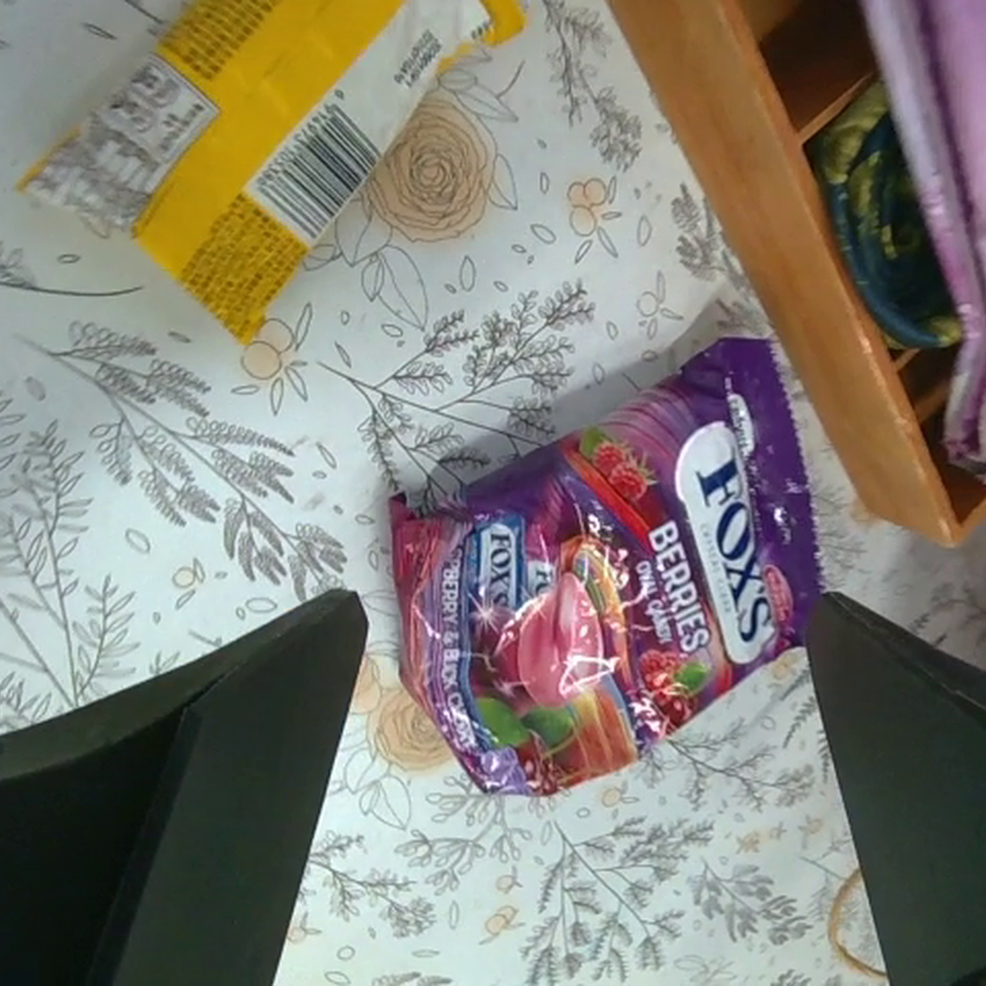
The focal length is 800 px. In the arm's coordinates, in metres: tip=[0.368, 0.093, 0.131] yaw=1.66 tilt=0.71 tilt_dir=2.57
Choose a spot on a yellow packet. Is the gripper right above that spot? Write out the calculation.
Yellow packet: pixel (235, 144)
Going straight down, the gripper lands at: (406, 451)
Gap right in the image ≈ -0.041 m
Gap up in the image ≈ 0.085 m
Image right, in the arm's axes = (cos(yaw), sin(yaw)) = (cos(1.66), sin(1.66)) = (-0.089, 0.996)
Image up, in the arm's axes = (-sin(yaw), cos(yaw)) = (-0.996, -0.089)
Move = gap right × image right + gap up × image up = -0.041 × (-0.089, 0.996) + 0.085 × (-0.996, -0.089) = (-0.081, -0.048) m
Target = tip + move = (0.368, 0.093) + (-0.081, -0.048) = (0.287, 0.045) m
Distance to move = √((-0.081)² + (-0.048)²) = 0.094 m
Lined up (within 0.02 m)? 0.094 ≥ 0.02, so no
